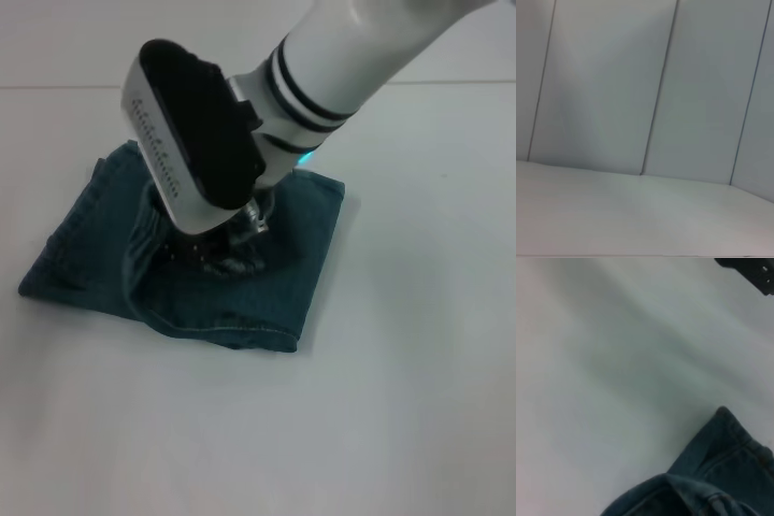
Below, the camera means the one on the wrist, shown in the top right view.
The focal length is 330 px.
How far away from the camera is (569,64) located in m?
1.010

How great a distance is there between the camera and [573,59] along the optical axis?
3.327ft

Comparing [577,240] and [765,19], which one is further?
[765,19]

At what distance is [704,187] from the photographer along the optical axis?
1.220m

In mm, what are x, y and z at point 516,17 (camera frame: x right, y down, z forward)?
(-359, -312, 928)

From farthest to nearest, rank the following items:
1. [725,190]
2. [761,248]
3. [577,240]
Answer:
[725,190]
[761,248]
[577,240]

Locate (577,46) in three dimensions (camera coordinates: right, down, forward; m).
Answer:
(-0.204, -0.250, 1.014)

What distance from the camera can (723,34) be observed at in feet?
4.077

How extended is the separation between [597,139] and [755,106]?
638mm

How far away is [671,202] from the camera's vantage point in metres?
0.896

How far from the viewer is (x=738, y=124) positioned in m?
1.343

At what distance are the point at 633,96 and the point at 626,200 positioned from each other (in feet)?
1.366

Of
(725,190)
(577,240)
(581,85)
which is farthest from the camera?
(725,190)

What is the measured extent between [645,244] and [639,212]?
0.172 metres

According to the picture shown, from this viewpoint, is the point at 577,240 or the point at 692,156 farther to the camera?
the point at 692,156

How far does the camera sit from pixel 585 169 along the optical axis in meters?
1.085

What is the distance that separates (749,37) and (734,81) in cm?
17.0

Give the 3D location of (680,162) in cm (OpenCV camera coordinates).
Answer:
(13.0, 12.5, 125.1)

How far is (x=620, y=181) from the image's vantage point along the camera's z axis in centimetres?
101.3

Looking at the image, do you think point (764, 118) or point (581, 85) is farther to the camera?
point (764, 118)

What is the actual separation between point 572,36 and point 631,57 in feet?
0.663

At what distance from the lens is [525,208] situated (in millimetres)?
613

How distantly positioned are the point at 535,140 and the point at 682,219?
50.7 centimetres
